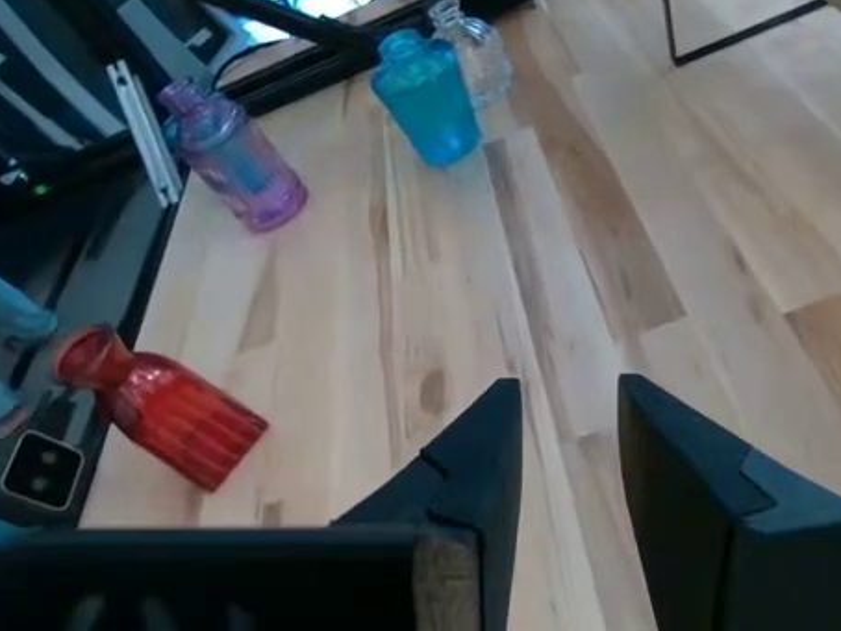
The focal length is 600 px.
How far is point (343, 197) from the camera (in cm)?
52.0
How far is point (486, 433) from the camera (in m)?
0.08
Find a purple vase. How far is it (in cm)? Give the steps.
Pixel: (225, 147)
Edge pixels: (202, 177), (256, 126)
Size in pixels = sqrt((256 - 202)^2 + (177 - 126)^2) = 74 px
Physical size ≈ 6.0 cm
Depth = focal length * physical size / size in pixels = 600 * 6.0 / 74 = 48.6 cm
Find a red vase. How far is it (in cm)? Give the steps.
Pixel: (165, 408)
Edge pixels: (66, 339), (240, 459)
Size in pixels = sqrt((240 - 66)^2 + (459 - 339)^2) = 211 px
Physical size ≈ 11.7 cm
Depth = focal length * physical size / size in pixels = 600 * 11.7 / 211 = 33.3 cm
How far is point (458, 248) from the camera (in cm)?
43.1
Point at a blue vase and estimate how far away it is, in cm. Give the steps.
Pixel: (417, 82)
Edge pixels: (401, 30), (444, 166)
Size in pixels = sqrt((444 - 401)^2 + (166 - 30)^2) = 143 px
Physical size ≈ 10.7 cm
Depth = focal length * physical size / size in pixels = 600 * 10.7 / 143 = 44.9 cm
